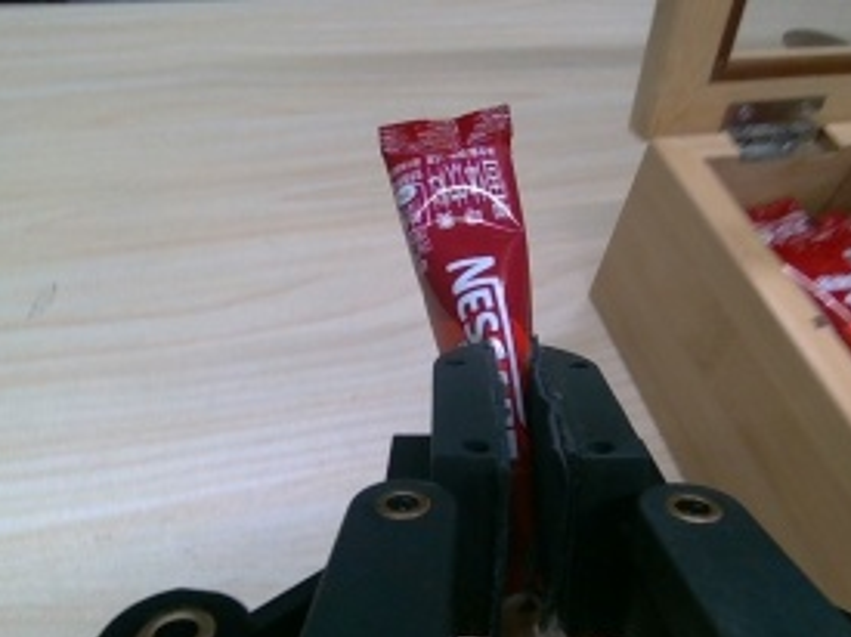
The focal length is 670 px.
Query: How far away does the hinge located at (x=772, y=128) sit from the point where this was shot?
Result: Approx. 224 millimeters.
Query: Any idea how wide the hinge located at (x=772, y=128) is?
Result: Approx. 18 millimeters.
